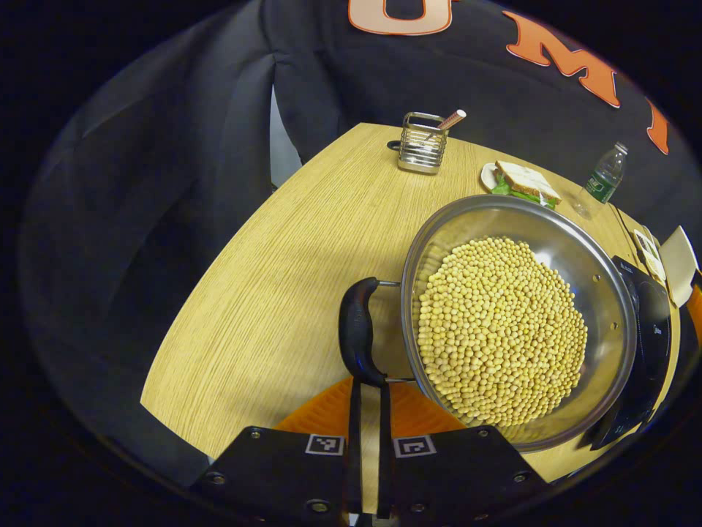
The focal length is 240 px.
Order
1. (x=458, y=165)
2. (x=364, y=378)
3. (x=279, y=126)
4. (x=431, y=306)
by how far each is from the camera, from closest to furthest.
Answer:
(x=364, y=378), (x=431, y=306), (x=458, y=165), (x=279, y=126)

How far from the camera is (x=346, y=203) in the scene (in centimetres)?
33.4

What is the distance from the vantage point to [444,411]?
0.083 m

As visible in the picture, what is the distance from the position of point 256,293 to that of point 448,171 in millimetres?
399

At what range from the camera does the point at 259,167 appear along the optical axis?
26.66 inches

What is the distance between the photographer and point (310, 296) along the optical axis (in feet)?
0.799

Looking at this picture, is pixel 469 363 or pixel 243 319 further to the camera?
pixel 243 319

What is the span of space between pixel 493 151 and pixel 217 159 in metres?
0.772

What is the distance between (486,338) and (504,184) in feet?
0.974

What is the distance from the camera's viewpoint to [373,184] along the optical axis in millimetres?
362

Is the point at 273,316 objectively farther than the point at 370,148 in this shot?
No

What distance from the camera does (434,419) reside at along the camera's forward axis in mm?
78

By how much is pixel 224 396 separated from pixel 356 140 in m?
0.579

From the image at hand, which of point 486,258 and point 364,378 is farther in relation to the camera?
point 486,258

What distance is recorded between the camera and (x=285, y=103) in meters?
0.570

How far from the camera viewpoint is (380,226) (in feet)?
0.990

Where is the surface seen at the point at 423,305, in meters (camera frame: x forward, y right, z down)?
(0.195, 0.063, 0.042)

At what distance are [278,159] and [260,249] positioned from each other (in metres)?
0.632

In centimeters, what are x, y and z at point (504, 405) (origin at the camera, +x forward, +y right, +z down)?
(13.1, 12.8, 13.7)

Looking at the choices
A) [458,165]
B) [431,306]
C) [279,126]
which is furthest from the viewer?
[279,126]

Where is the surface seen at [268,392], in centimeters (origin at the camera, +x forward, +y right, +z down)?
(17.8, -7.9, 13.6)

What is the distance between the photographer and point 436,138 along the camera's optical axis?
1.042 ft

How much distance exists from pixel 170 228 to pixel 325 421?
703mm
